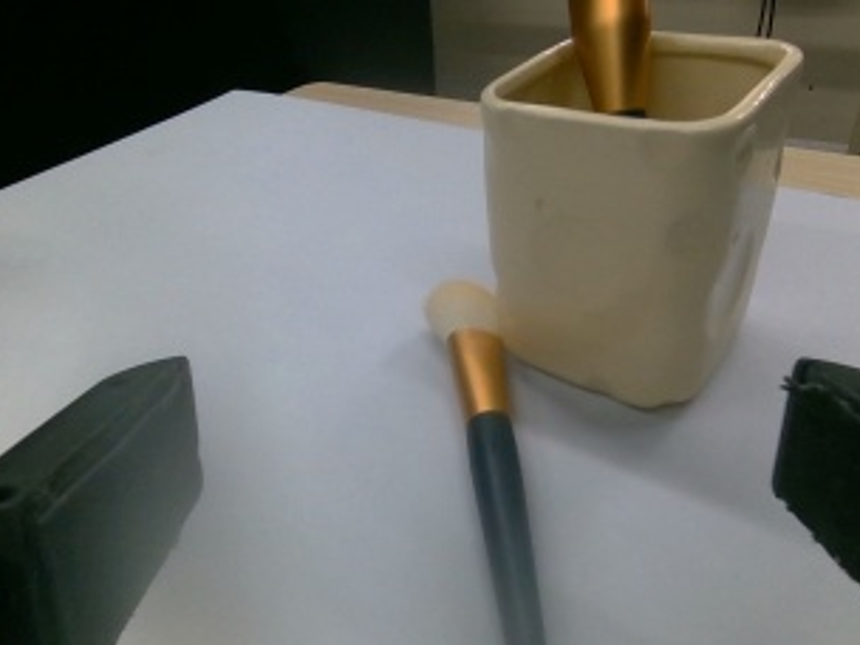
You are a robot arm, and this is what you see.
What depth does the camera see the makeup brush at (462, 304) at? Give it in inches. roughly 10.1 in
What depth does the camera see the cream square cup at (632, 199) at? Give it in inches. roughly 6.8 in
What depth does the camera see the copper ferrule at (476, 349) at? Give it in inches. roughly 9.5 in
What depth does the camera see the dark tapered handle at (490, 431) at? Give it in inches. roughly 8.2 in
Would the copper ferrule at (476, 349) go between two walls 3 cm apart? yes
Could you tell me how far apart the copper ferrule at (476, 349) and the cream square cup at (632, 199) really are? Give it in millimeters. roughly 91 mm
